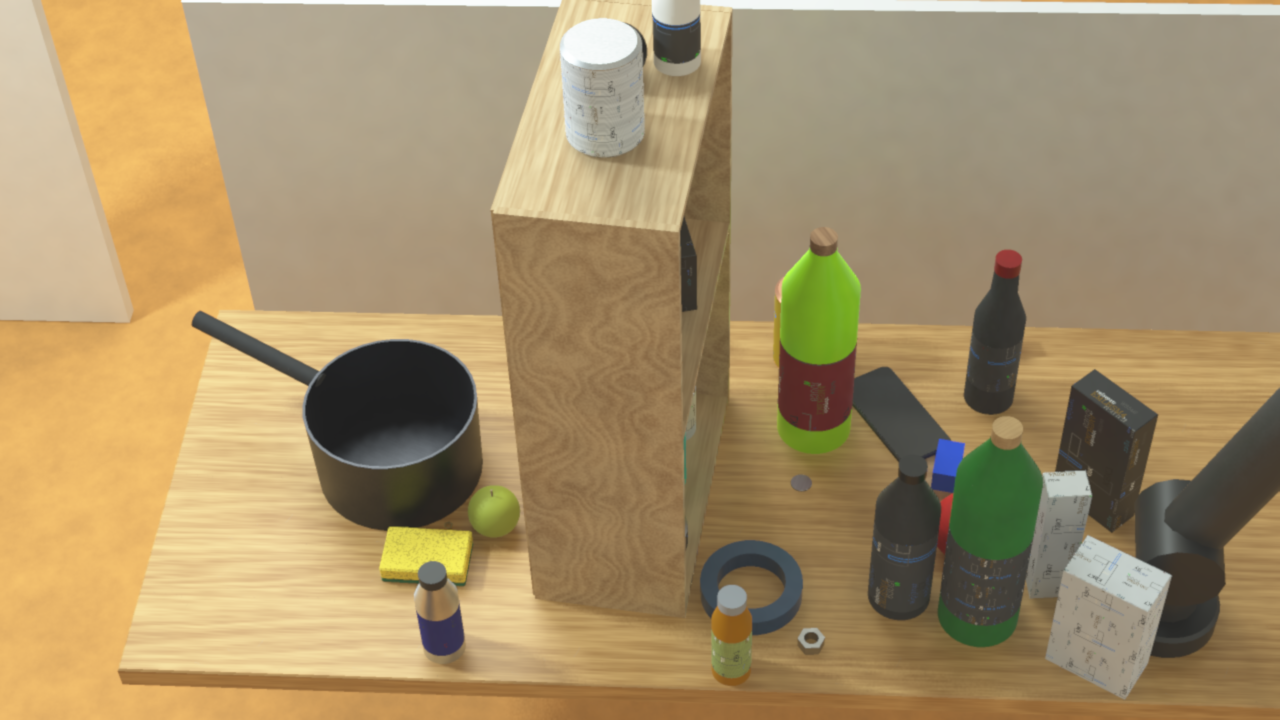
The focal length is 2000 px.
Could you estimate how far the box at <1057, 530> is from the camera?
A) 2.13m
B) 4.71m
C) 3.16m
D) 7.00m
-> A)
Tell me the distance from the viewpoint to the phone at <896, 414>.
A) 6.29m
B) 2.40m
C) 10.20m
D) 3.88m
-> B)
Let me know the depth of the bottle at <439, 614>.
A) 3.53m
B) 9.90m
C) 5.91m
D) 2.11m
-> D)
What's the straight distance from the box at <1057, 530> over to point <385, 425>?
A) 1.75m
B) 0.81m
-> B)
Next, the distance between the bottle at <439, 614> and the phone at <896, 414>.
A) 1.35m
B) 1.98m
C) 0.63m
D) 0.92m
-> C)
